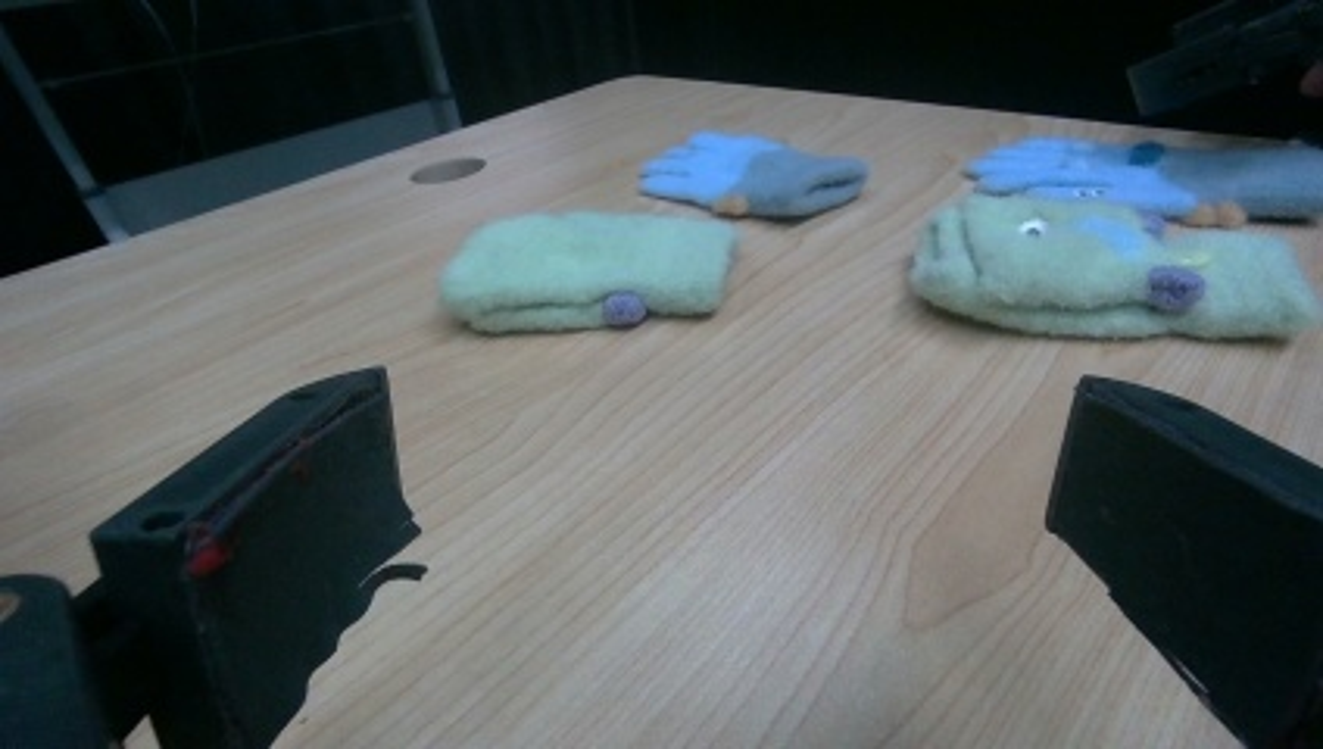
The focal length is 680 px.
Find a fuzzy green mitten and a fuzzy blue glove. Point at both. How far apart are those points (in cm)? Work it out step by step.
Fuzzy green mitten: at (553, 273), depth ≈ 26.0 cm
Fuzzy blue glove: at (1205, 188), depth ≈ 28.6 cm
Gap in the image plane ≈ 27.6 cm
Depth gap = 28.6 − 26.0 = 2.6 cm
Total distance = √(gap in the image plane² + depth gap²) = √(27.6² + 2.6²) = 27.7 cm
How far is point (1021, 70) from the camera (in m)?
0.545
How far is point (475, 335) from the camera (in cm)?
26.4
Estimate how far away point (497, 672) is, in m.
0.144
